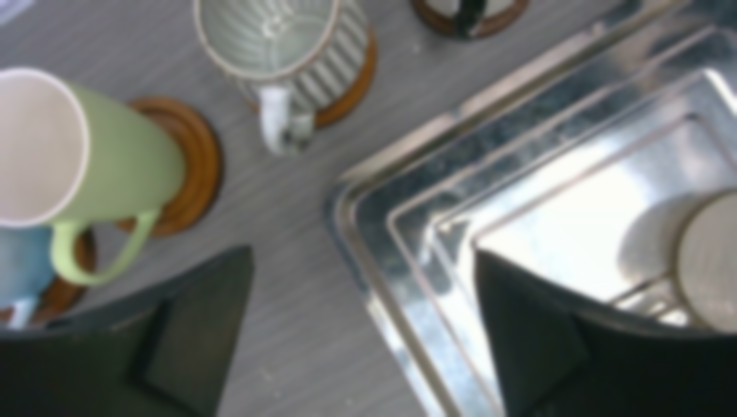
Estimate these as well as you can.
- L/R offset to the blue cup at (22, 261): left: 247 mm
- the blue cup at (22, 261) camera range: 267 mm
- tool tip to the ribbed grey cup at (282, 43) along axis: 190 mm
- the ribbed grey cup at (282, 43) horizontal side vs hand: left
